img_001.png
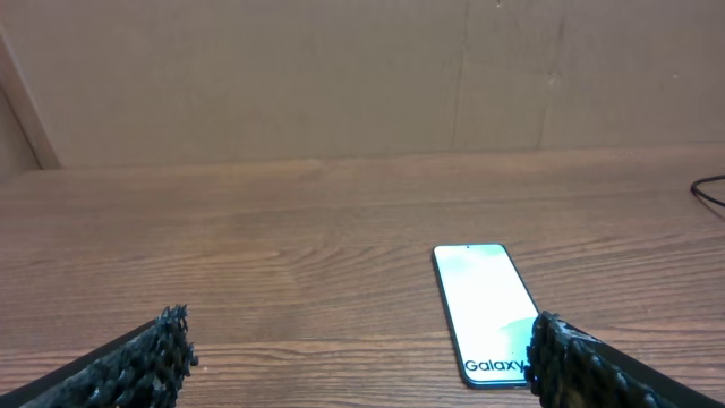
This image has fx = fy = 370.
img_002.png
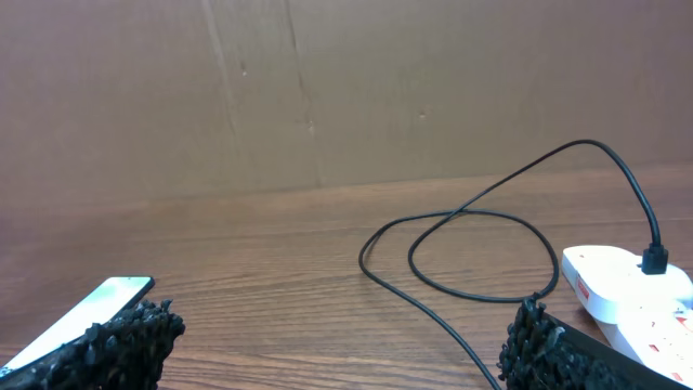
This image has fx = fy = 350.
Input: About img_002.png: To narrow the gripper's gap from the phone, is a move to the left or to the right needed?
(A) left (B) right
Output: (A)
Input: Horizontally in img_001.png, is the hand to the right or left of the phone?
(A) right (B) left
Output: (B)
